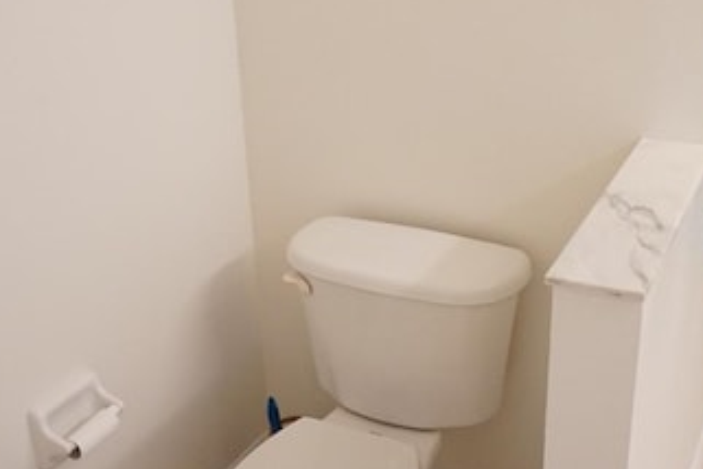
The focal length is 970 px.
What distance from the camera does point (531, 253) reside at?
184 cm

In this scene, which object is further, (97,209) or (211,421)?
(211,421)

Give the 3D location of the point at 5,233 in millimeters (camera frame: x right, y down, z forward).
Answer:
(-526, -2, 1525)

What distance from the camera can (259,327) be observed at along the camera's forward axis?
2.23 m

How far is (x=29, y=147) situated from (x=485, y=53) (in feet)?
2.58

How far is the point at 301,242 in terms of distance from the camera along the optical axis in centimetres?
184

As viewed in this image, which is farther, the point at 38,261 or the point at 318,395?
the point at 318,395

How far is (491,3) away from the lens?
5.55 ft

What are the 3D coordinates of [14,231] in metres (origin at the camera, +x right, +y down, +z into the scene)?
(-0.52, -0.01, 1.54)

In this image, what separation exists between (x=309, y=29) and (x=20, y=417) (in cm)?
87

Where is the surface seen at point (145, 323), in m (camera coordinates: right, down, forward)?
(-0.39, 0.17, 1.86)

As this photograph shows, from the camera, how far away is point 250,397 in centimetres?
226

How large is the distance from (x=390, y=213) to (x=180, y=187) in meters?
0.42

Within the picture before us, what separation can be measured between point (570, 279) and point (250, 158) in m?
1.04

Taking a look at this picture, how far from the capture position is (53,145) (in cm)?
158

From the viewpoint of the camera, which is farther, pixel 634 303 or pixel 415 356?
pixel 415 356

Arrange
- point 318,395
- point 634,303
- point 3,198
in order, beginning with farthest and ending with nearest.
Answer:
point 318,395 → point 3,198 → point 634,303

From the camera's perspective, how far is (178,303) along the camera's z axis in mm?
1949

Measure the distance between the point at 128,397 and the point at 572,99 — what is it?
0.99 m

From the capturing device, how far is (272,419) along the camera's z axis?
6.90 feet

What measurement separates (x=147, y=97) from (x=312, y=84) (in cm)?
34

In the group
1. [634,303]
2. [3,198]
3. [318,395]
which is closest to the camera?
[634,303]

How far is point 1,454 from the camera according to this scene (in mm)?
1587
